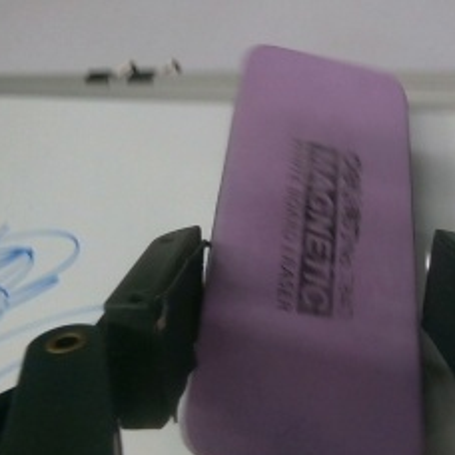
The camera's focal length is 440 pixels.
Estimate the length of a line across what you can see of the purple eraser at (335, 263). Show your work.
Actual size ≈ 4.4 cm
Edges: (213, 254), (413, 270)
Size in pixels = √((413 − 213)² + (270 − 254)²) = 201 px
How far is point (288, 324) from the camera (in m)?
0.088
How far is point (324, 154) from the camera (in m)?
0.107
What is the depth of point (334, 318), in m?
0.090
